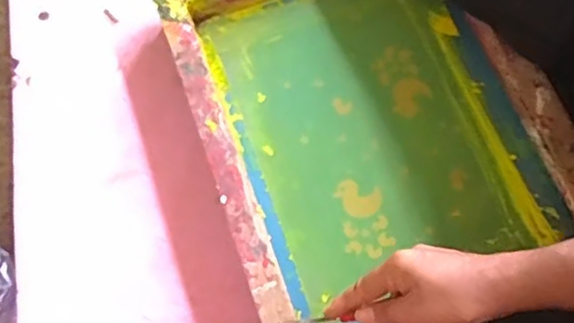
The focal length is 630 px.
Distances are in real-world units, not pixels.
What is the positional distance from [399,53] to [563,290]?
0.350 meters

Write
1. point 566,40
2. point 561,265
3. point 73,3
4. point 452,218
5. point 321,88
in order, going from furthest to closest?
point 73,3 → point 321,88 → point 452,218 → point 566,40 → point 561,265

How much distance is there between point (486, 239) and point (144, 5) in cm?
47.0

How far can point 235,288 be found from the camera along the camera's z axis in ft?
2.065

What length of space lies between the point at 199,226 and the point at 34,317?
183mm

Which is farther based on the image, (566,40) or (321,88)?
(321,88)

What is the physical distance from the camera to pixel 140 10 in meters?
0.766

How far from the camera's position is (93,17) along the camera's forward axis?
0.771 metres

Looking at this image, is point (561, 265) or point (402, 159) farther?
point (402, 159)

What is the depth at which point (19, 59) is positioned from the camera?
75.7cm

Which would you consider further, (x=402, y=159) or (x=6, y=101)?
(x=6, y=101)

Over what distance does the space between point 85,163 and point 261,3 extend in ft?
0.857

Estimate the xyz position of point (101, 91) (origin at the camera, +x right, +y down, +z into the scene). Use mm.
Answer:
(-201, -75, 730)

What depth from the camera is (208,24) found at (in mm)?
747

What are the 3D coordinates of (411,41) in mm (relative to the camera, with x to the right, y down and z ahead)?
(141, -134, 709)

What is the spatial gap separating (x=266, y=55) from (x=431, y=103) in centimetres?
19.1

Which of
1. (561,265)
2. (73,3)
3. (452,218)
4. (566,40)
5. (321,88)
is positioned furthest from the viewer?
(73,3)

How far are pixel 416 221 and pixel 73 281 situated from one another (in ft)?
1.154

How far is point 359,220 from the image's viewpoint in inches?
25.30

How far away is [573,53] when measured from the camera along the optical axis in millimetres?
541

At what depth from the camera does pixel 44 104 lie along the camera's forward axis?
72.5 cm

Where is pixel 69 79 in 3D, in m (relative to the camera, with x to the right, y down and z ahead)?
(-0.237, -0.089, 0.739)

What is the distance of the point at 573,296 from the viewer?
43.8 centimetres
